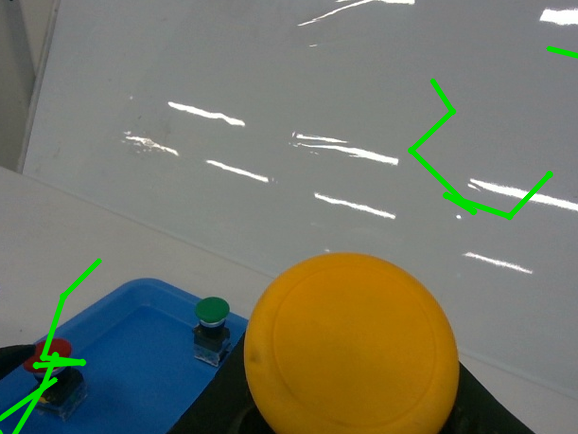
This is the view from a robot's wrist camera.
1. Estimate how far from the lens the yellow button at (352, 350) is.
2.5 in.
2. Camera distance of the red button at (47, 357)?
13.4 in.
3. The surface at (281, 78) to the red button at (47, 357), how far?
19.9 in.
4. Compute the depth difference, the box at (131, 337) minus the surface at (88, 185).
-12.7 in.
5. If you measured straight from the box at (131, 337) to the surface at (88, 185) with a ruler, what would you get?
17.5 in.
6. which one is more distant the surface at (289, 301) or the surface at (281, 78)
The surface at (281, 78).
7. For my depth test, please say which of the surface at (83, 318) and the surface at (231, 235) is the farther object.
The surface at (231, 235).
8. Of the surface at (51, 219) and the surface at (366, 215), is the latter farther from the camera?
No.
